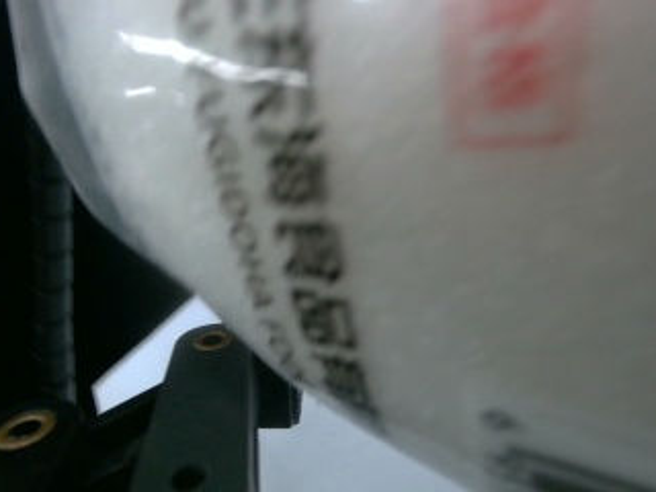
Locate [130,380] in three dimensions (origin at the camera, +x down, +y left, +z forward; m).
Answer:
(0.111, 0.163, 0.373)

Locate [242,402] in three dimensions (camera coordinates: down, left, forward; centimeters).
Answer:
(2.5, 1.4, 7.3)

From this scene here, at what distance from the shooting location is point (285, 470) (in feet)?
0.81

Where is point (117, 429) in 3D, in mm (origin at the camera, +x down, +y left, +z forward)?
(31, 36, 77)

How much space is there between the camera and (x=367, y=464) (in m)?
0.23

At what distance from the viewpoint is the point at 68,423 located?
0.07 m

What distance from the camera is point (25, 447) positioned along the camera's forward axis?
0.07 m

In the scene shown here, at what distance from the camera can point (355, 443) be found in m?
0.24

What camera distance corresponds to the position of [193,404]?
71 millimetres

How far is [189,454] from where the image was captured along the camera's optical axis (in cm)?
6.2

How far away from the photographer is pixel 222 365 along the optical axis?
0.267 ft

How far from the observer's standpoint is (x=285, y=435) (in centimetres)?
26.2
